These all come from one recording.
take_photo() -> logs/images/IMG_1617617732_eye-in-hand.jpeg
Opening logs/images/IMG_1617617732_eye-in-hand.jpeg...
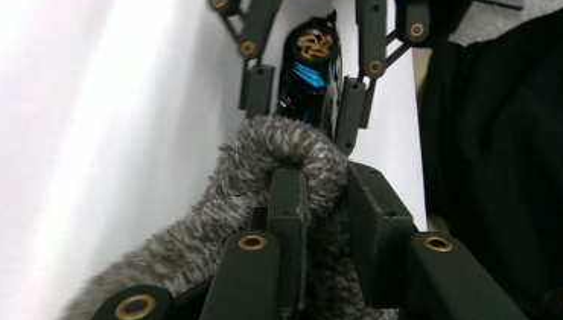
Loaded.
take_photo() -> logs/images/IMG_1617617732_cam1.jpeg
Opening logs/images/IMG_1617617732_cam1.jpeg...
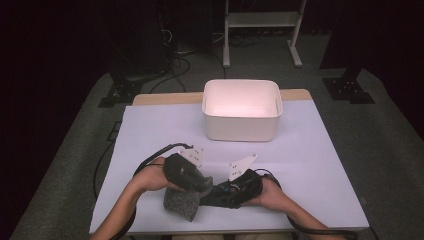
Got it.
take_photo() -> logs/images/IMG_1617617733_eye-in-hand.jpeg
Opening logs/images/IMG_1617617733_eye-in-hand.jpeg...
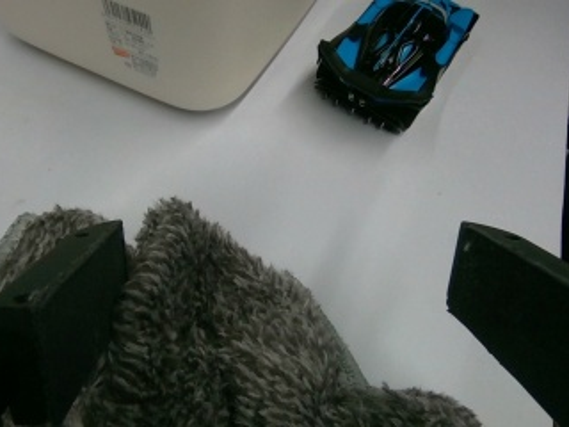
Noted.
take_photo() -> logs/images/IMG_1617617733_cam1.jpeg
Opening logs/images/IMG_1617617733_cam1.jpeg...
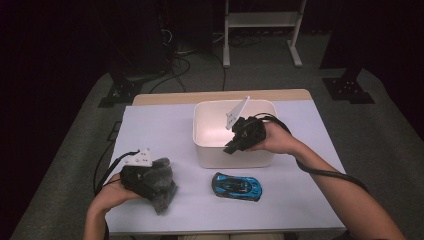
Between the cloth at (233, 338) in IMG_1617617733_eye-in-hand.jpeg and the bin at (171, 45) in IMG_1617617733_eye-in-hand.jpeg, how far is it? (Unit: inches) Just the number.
5.3
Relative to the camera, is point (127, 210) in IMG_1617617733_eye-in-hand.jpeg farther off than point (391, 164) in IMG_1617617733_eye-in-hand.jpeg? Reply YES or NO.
NO
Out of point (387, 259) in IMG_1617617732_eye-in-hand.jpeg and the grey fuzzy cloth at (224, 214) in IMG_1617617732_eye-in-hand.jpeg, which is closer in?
point (387, 259) in IMG_1617617732_eye-in-hand.jpeg
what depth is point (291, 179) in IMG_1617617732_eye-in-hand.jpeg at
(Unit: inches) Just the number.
3.7
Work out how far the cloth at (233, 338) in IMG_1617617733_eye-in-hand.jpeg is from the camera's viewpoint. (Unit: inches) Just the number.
4.8
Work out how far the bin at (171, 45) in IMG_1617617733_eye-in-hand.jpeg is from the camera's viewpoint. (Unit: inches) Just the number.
6.8
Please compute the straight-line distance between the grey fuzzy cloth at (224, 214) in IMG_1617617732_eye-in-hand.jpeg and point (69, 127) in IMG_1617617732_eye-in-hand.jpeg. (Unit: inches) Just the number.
5.7
